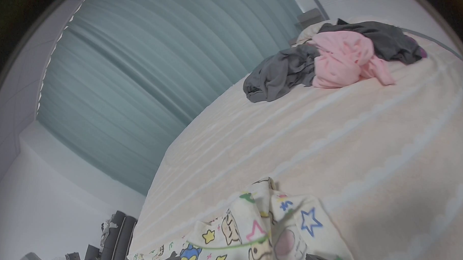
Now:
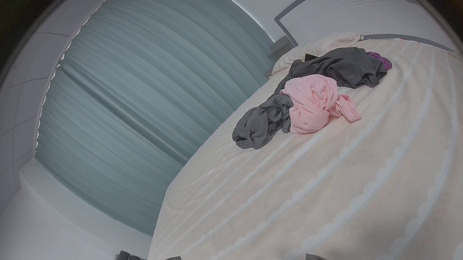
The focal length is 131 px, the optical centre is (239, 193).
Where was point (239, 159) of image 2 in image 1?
[247, 112]
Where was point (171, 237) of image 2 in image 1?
[163, 194]
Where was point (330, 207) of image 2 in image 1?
[360, 162]
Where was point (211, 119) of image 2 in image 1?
[223, 81]
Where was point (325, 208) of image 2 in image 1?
[353, 162]
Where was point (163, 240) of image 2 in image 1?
[156, 197]
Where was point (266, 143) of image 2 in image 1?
[282, 95]
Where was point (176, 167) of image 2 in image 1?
[180, 127]
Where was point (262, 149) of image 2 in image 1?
[276, 101]
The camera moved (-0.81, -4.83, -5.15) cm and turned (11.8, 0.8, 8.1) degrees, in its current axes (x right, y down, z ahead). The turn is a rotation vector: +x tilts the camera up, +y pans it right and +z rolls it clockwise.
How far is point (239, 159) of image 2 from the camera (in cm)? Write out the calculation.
In image 1: (247, 112)
Lens distortion: too large to triangulate
Estimated depth ~ 45.0 cm
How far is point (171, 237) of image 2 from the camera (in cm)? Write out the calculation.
In image 1: (163, 194)
Lens distortion: too large to triangulate
Estimated depth ~ 52.6 cm
